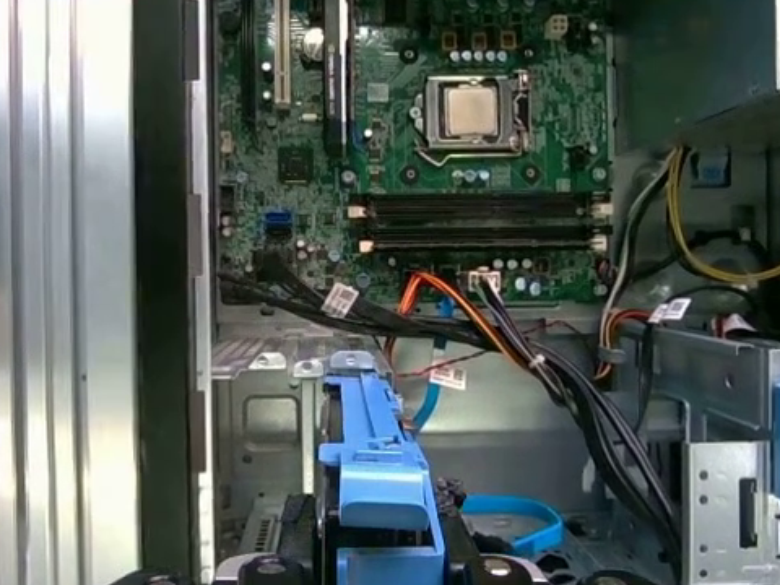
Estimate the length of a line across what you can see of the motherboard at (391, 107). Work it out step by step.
Physical size ≈ 24.4 cm
Endpoints: (217, 106), (609, 110)
Apparent size = √((609 - 217)² + (110 - 106)²) = 392 px
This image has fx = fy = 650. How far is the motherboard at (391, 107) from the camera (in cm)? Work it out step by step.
Distance from the camera = focal length · physical size / apparent size = 650 · 24.4 / 392 = 40.5 cm
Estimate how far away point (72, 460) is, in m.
0.420
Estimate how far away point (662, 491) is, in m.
0.299
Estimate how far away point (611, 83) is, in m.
0.405
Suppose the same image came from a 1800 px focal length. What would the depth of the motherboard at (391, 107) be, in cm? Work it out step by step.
Distance from the camera = focal length · physical size / apparent size = 1800 · 24.4 / 392 = 112.0 cm
